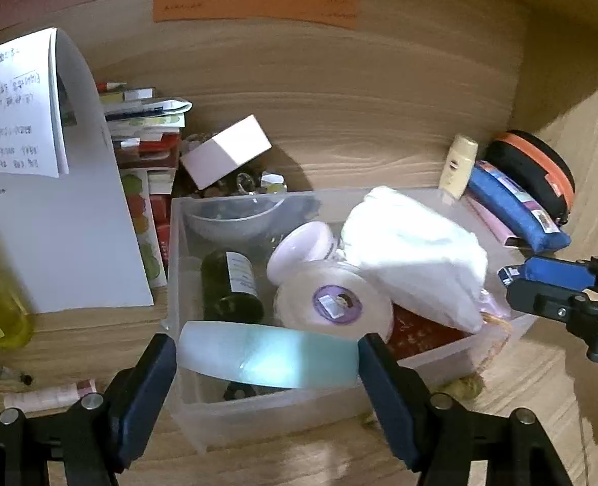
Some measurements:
Q1. What distance separates the pale blue-green tube @ (x=267, y=355) from the camera? Say it as you would aloud.
A1. Eleven centimetres

Q2. Which object, the white box @ (x=227, y=150) or the dark bottle @ (x=229, y=283), has more distance to the camera?
A2. The white box

Q3. What's farther from the viewpoint: the tape roll @ (x=334, y=303) or the bowl @ (x=234, y=222)?
A3. The bowl

Q4. which is nearer, the spot at pixel (x=76, y=304) or the white cloth @ (x=415, y=260)
A4. The white cloth @ (x=415, y=260)

Q5. I need to know which is nearer the camera, the spot at pixel (x=304, y=418) or the spot at pixel (x=159, y=251).
A5. The spot at pixel (x=304, y=418)

